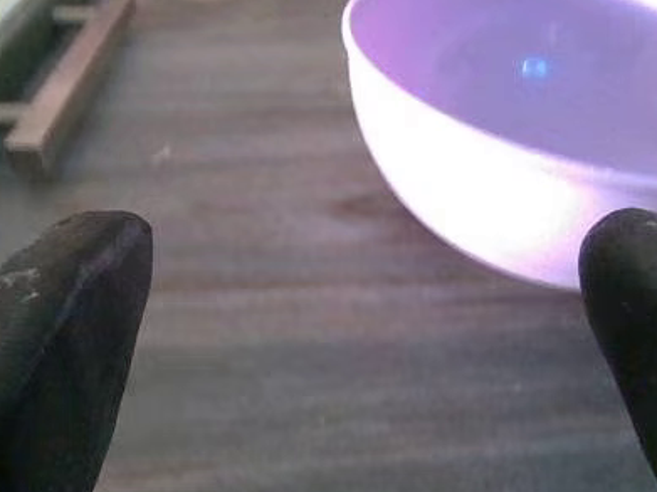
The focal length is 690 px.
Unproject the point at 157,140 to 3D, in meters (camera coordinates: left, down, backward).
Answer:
(0.062, -0.038, -0.244)

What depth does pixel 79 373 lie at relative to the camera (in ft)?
0.240

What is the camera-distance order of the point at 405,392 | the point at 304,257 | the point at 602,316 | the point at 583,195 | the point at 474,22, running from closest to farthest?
1. the point at 602,316
2. the point at 583,195
3. the point at 405,392
4. the point at 304,257
5. the point at 474,22

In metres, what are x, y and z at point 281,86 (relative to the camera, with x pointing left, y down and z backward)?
(0.020, -0.067, -0.282)

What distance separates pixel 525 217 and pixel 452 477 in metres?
0.058

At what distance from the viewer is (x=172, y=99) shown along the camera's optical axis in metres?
0.268

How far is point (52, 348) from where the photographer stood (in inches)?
2.62

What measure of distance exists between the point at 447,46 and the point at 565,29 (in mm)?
46

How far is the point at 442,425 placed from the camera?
0.524 feet

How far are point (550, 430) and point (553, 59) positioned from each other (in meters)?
0.135

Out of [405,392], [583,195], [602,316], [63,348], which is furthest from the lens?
[405,392]

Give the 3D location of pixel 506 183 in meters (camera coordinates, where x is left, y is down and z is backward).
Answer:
(-0.038, -0.013, -0.145)

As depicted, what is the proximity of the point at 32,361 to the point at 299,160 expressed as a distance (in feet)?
0.595

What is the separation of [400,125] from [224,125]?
0.378 ft

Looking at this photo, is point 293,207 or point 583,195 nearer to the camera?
point 583,195

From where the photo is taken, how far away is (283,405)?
6.36 inches

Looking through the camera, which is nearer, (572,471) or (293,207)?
(572,471)

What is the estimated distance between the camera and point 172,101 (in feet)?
0.874

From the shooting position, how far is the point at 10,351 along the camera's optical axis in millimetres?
64

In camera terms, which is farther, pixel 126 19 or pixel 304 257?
pixel 126 19

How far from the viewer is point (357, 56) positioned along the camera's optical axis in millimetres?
163

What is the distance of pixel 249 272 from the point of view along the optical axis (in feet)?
0.638

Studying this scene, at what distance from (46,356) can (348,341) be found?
0.385 feet
